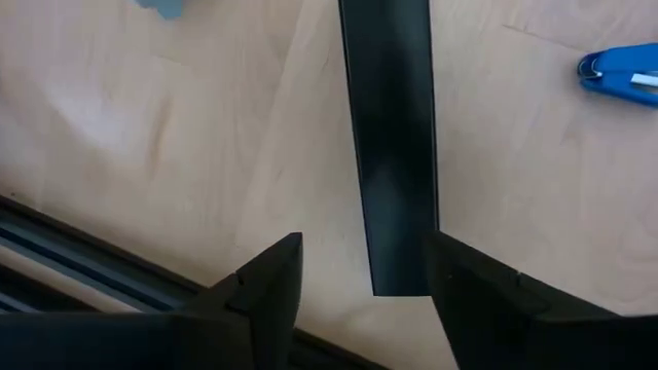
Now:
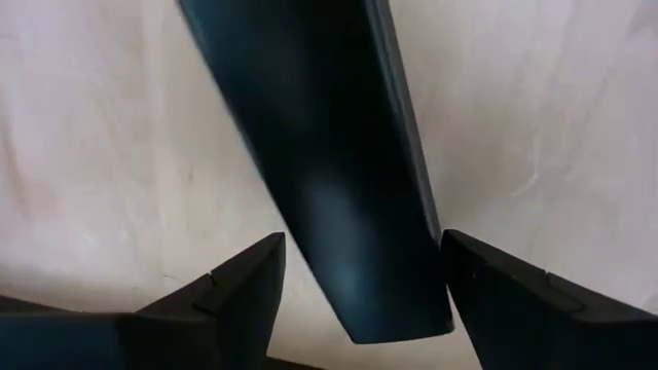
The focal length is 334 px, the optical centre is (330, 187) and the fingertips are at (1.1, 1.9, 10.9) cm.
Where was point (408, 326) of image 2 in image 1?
[411, 285]
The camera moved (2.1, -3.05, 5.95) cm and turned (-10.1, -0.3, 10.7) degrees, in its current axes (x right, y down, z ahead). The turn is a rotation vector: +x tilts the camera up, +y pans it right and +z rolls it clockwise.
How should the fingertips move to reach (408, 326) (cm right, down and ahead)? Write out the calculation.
Match in image 1: (411, 285)
Lens distortion: small
Without the rotation = (411, 285) rotated by (10.1, 0.3, -10.7) degrees = (421, 208)
Parallax in y = 208 - 326 = -118 px
Pixels from centre = 208 - 187 = 21 px
Depth = (focal length * move down - pixels from centre * move ahead) / parallax = (334 * (-3.05) - 21 * 5.95) / (-118) = (-1018.7 - 124.95) / (-118) = -1143.65 / (-118) = 9.7 cm
Right of the camera = (x - centre x) * depth / focal length = (408 - 330) * 9.7 / 334 = 2.3 cm
Down from the camera = (y - centre y) * depth / focal length = (326 - 187) * 9.7 / 334 = 4.0 cm
From the fingertips = (right, down, depth) - fingertips = (2.3, 4.0, 9.7) - (1.1, 1.9, 10.9) = (1.2, 2.1, -1.2) cm
Between the fingers? maybe
